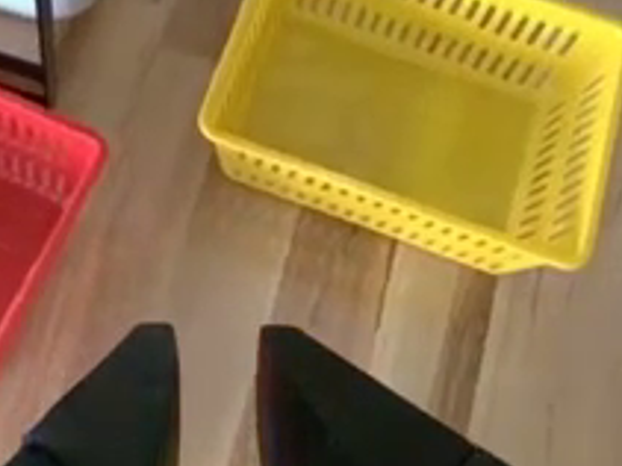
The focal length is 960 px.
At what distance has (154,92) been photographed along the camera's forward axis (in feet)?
1.390

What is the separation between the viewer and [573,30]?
0.415 meters

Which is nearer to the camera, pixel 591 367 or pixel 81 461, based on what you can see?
pixel 81 461

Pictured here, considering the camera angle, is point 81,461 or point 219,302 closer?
point 81,461

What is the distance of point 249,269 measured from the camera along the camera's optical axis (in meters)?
0.404

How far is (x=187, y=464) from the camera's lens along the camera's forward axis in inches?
14.66

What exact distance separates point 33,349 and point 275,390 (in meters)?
0.301

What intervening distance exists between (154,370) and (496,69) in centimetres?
37.8

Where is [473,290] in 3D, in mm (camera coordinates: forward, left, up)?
(421, -66, -24)

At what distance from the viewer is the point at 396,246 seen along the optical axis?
1.381ft

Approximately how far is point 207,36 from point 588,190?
0.177 metres

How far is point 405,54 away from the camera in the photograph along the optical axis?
0.450m

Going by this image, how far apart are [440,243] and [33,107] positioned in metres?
0.171

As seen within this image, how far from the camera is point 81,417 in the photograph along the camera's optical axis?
0.078 m

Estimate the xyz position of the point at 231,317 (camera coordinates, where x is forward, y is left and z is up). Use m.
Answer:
(0.396, 0.034, -0.035)

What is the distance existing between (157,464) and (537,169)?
0.379 m

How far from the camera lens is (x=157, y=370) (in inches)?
3.55

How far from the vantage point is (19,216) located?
0.390 metres

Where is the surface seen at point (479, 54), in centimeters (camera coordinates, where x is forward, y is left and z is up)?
(44.1, -7.2, 8.0)

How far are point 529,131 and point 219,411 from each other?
19.0cm
